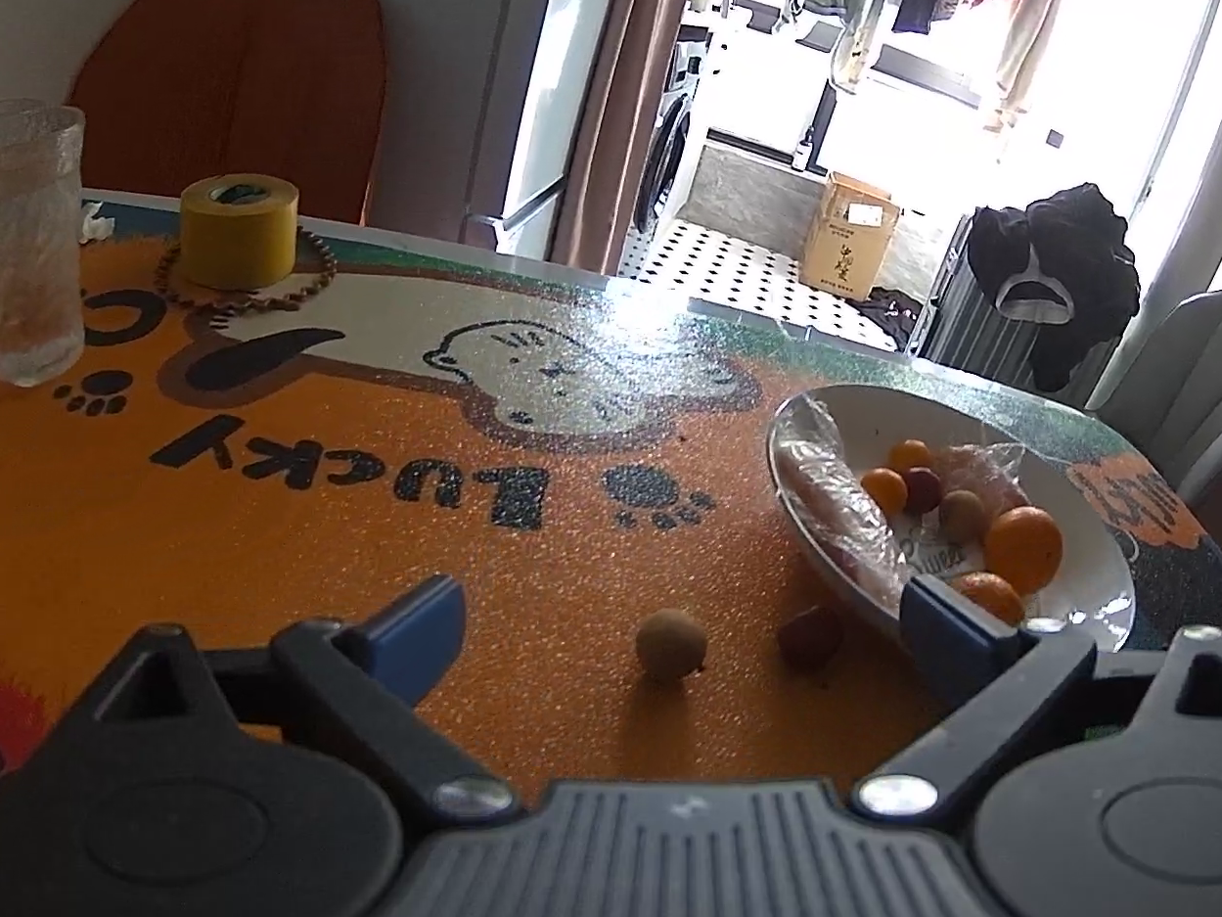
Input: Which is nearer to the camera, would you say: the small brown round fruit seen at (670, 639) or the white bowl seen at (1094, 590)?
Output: small brown round fruit
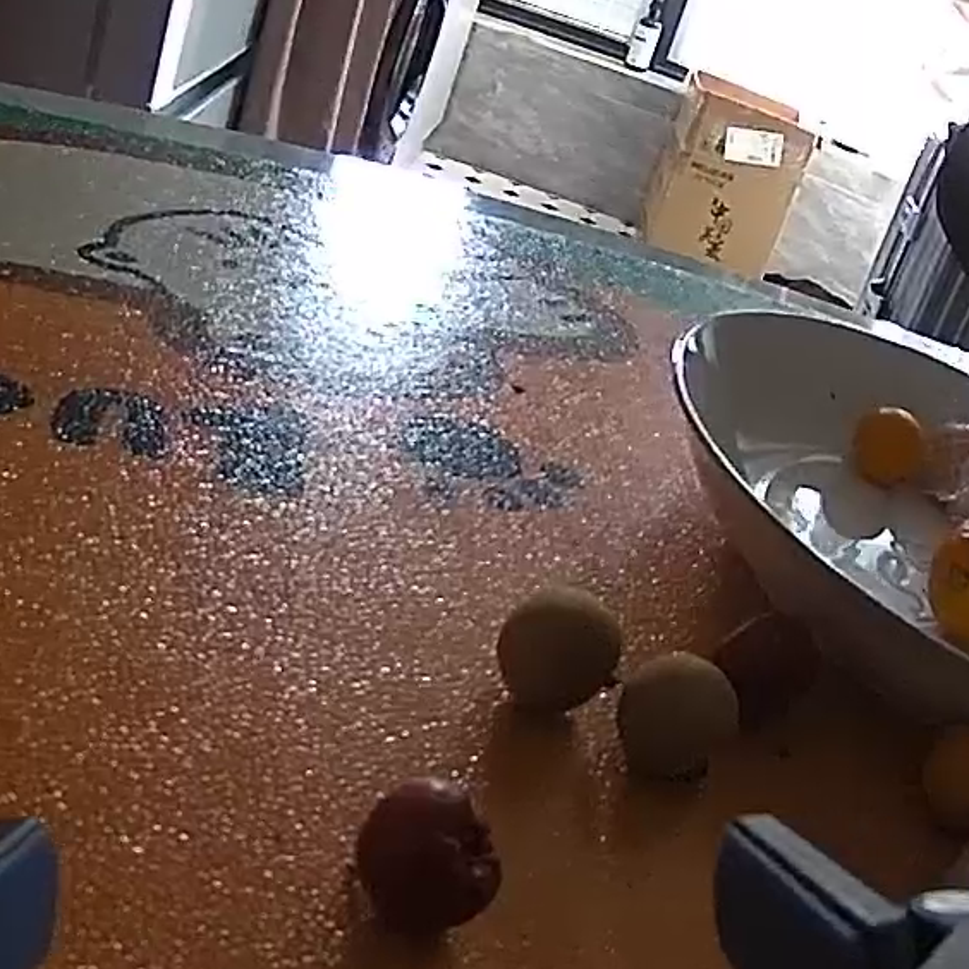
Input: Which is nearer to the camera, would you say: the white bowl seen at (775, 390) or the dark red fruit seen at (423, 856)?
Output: dark red fruit
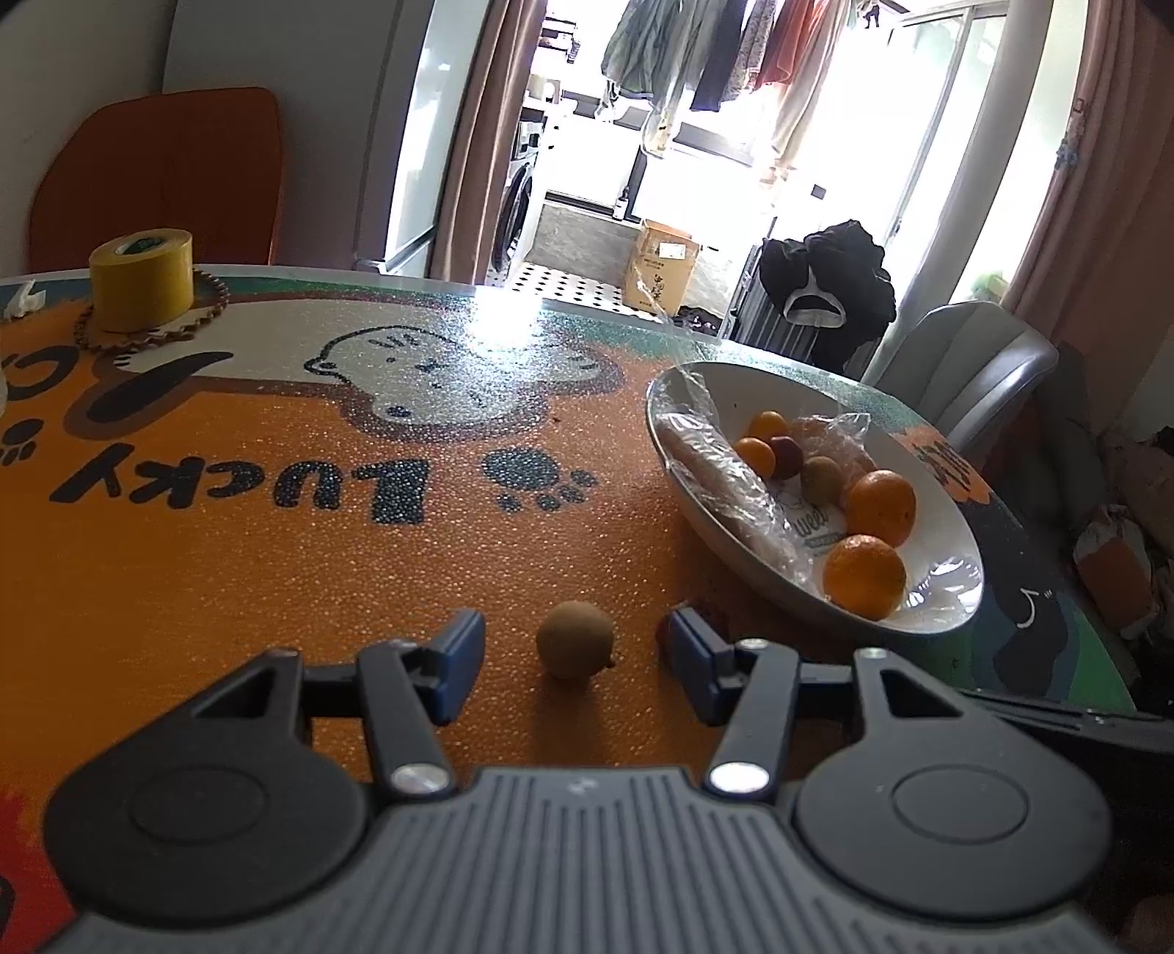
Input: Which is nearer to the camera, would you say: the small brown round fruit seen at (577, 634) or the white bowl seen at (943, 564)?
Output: small brown round fruit
